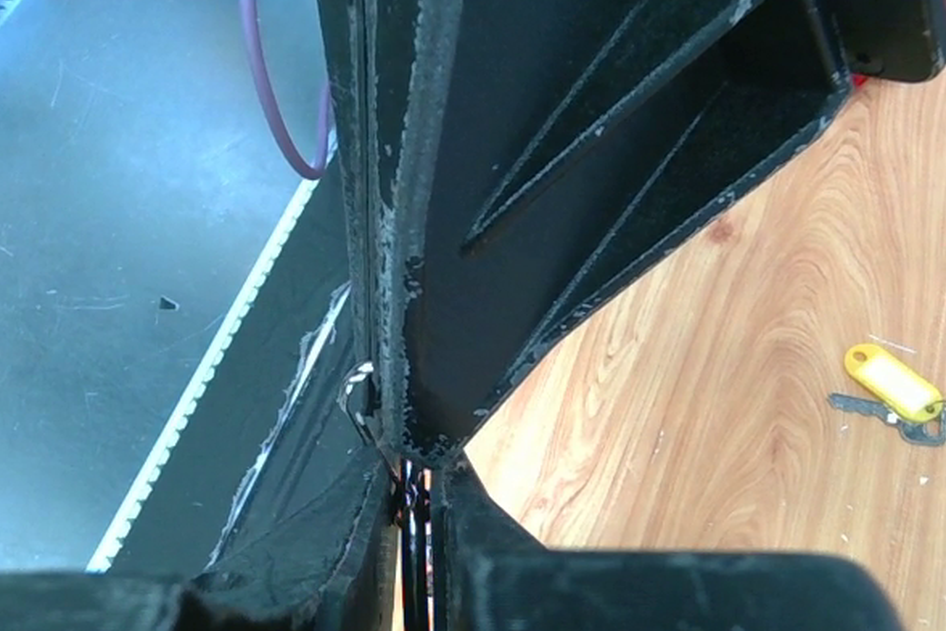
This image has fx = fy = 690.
The side-to-side move that centers the gripper on the yellow tag seen at (895, 382) is 22.8 cm right.
Along the tool axis, the yellow tag seen at (895, 382) sits beyond the tool tip by 13.1 cm.
